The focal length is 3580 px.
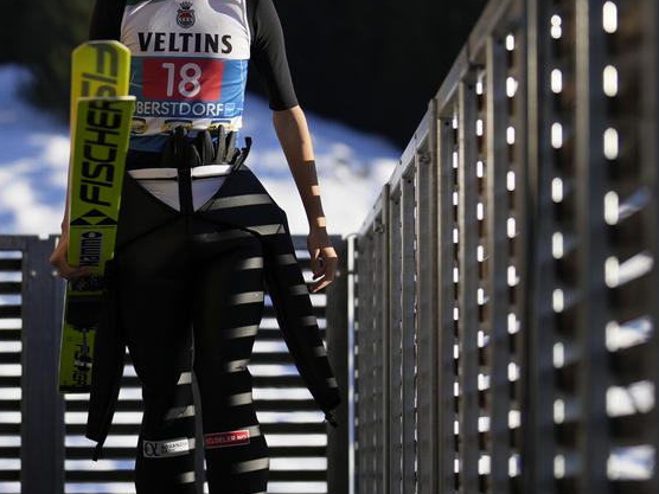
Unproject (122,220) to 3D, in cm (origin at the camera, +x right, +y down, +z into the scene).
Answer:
(-44, -6, 767)

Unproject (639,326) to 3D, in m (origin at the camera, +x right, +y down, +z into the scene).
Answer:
(0.34, 0.09, 3.89)

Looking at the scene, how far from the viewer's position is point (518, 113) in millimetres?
4899

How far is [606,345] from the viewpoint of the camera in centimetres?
381

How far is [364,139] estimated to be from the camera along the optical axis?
1809 inches

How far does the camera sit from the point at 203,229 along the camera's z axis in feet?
24.9

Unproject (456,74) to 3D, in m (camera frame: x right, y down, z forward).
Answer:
(0.23, -0.32, 6.57)

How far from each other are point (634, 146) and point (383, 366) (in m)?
6.66

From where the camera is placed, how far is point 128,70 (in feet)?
23.5

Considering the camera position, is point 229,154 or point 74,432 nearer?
point 229,154

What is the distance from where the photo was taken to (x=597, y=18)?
397 centimetres

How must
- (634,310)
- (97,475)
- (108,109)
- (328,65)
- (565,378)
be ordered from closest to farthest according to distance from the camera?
1. (634,310)
2. (565,378)
3. (108,109)
4. (97,475)
5. (328,65)

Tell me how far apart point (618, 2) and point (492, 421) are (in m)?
1.70

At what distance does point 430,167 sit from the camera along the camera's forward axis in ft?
24.9

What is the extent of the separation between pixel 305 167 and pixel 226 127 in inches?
23.0

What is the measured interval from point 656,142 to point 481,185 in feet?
9.45

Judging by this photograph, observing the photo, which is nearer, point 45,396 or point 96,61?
point 96,61

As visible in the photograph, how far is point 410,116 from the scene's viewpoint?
147ft

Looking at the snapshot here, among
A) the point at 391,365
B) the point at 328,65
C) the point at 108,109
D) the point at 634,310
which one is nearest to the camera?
the point at 634,310

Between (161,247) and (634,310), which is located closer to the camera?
(634,310)

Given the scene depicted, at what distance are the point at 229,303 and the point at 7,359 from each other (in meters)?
5.38

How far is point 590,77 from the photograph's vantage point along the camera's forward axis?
3.93 meters

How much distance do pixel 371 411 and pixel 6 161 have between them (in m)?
35.0
